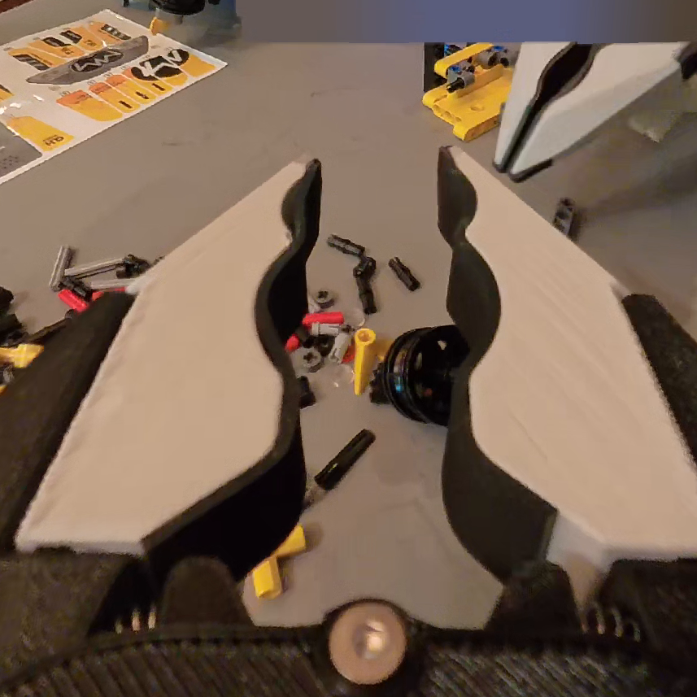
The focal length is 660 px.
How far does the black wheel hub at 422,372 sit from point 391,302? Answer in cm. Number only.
5.8

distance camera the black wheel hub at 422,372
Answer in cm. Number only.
20.2

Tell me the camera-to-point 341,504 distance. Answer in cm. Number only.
20.8

